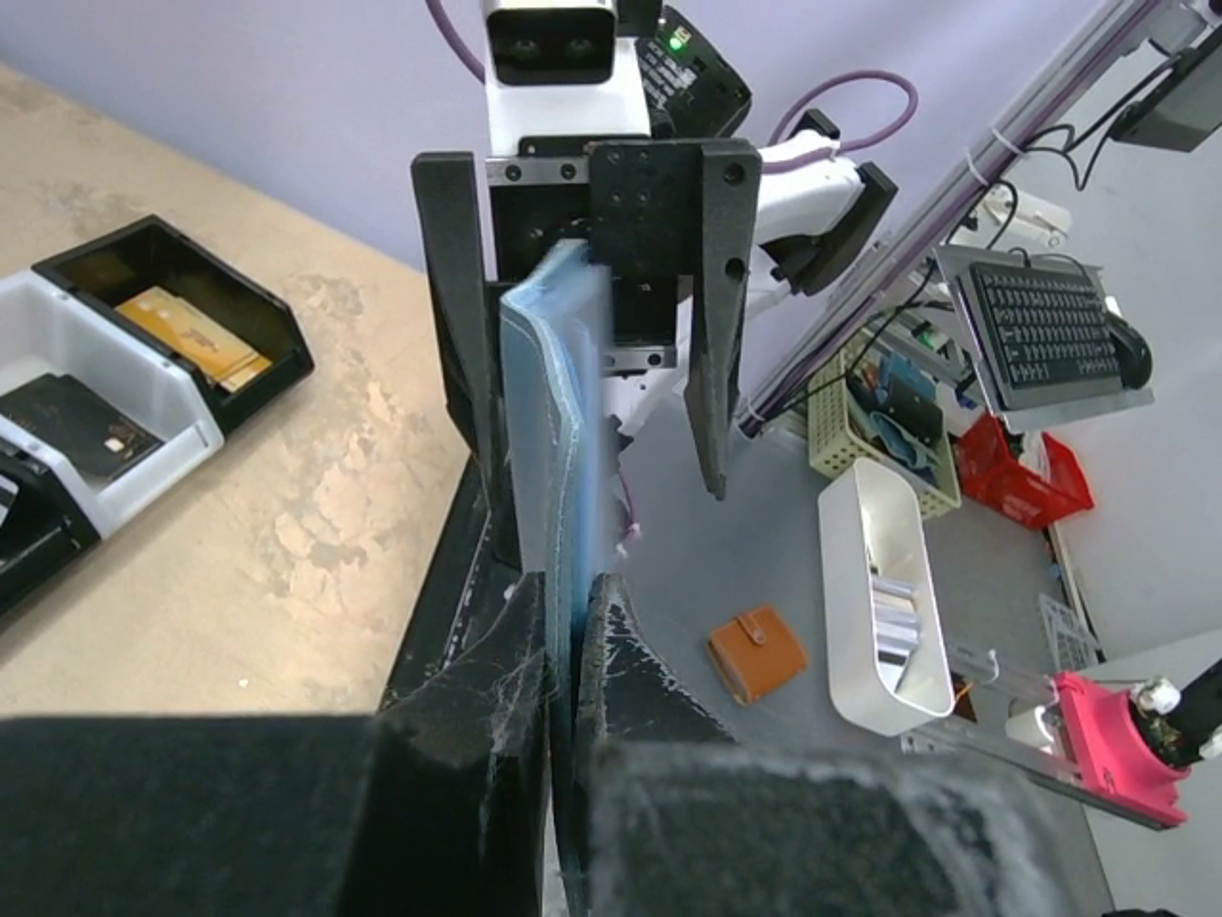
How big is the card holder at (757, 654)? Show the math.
Actual size ≈ 7.9 cm
Edge pixels: (735, 619), (778, 687)
Apparent size = √((778 - 735)² + (687 - 619)²) = 80 px
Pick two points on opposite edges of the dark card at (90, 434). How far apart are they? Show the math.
Actual size ≈ 10.4 cm
Edge pixels: (25, 386), (132, 465)
Apparent size = √((132 - 25)² + (465 - 386)²) = 133 px
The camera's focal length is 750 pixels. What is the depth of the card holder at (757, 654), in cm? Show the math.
Distance = focal length · actual size / apparent size = 750 · 7.9 / 80 = 74.1 cm
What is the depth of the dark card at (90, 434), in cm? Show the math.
Distance = focal length · actual size / apparent size = 750 · 10.4 / 133 = 58.6 cm
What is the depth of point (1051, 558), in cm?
310.0
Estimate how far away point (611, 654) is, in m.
0.099
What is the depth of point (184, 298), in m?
0.684
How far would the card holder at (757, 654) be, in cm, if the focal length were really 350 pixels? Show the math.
Distance = focal length · actual size / apparent size = 350 · 7.9 / 80 = 34.6 cm
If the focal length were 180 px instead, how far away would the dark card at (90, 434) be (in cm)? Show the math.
Distance = focal length · actual size / apparent size = 180 · 10.4 / 133 = 14.1 cm
